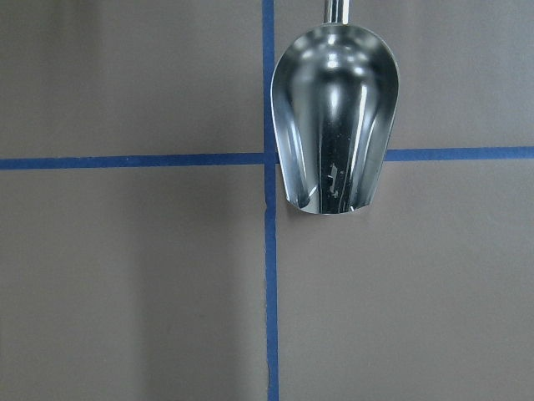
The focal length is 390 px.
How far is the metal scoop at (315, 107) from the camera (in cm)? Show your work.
Actual span ≈ 9.7 cm
Endpoints: (271, 107), (395, 107)
Span in the image = 395 − 271 = 124 px
Depth = focal length × actual span ÷ span in the image = 390 × 9.7 ÷ 124 = 30.5 cm
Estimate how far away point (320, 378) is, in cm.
34.2
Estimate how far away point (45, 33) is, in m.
0.343
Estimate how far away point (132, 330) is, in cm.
34.8
